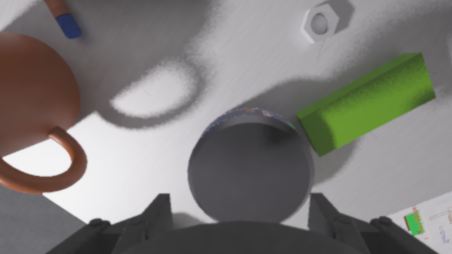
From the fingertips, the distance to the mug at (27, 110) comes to 128 millimeters.
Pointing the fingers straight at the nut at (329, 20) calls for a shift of 56 millimeters to the right and 96 millimeters up.
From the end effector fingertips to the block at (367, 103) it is 110 millimeters.
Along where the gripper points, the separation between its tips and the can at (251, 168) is 42 millimeters.
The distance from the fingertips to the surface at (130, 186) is 122 millimeters.
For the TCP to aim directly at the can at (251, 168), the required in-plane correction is 7 millimeters to the right and 6 millimeters up.
